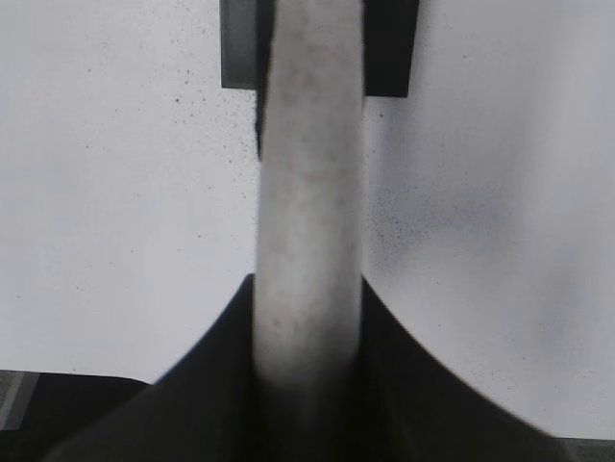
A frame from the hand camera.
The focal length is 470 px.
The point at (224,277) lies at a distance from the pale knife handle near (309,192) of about 16 cm.
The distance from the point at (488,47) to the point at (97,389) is 31 cm.
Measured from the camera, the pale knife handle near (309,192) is 9 cm away.
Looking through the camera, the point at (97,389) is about 32 cm away.
